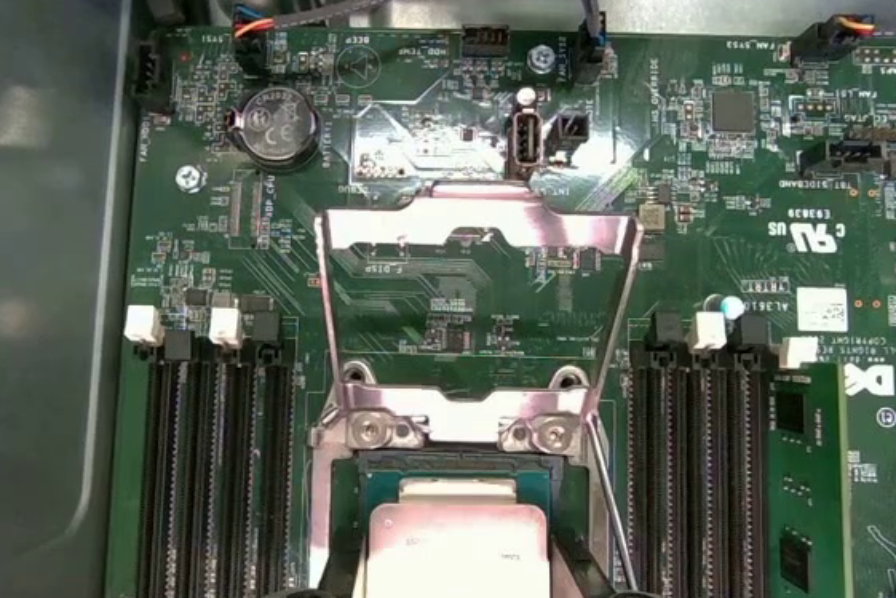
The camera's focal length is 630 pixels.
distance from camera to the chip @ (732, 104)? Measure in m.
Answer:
0.170
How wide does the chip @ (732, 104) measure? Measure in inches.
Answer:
0.4
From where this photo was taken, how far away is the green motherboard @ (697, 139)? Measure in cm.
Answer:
17.0
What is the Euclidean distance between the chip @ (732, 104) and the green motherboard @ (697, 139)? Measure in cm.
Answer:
1.4
